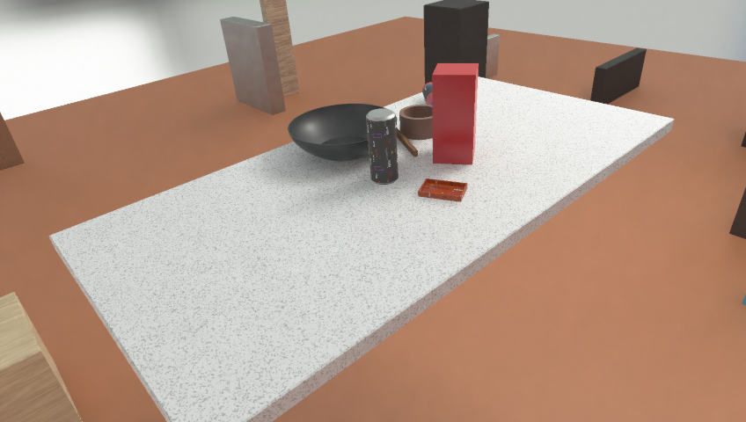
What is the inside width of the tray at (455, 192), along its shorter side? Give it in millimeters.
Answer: 46 mm
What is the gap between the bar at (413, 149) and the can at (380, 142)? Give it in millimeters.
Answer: 83 mm
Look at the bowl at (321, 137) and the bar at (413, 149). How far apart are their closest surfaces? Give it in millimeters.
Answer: 29 mm
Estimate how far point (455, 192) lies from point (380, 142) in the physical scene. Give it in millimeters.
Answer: 161 mm
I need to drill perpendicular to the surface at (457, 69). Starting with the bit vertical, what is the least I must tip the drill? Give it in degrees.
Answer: 0 degrees
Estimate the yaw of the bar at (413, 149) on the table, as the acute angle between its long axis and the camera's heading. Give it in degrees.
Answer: 14 degrees
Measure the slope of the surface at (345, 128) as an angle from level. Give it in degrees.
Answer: 37 degrees
